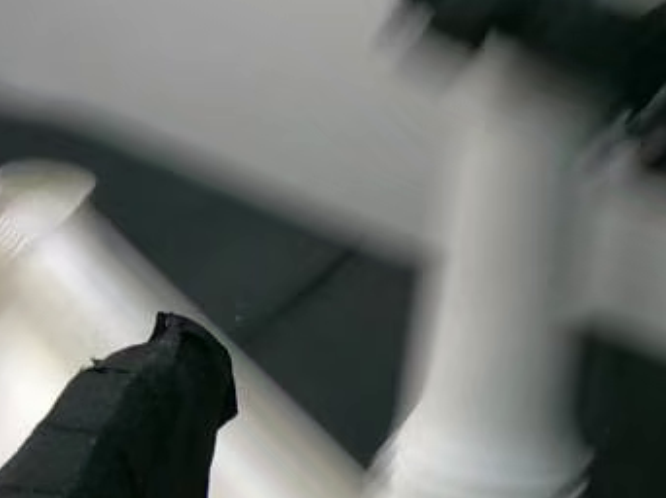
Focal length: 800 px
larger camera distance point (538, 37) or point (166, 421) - point (538, 37)
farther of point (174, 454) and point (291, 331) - point (291, 331)
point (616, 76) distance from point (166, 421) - 13 cm
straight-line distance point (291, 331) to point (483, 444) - 26 cm
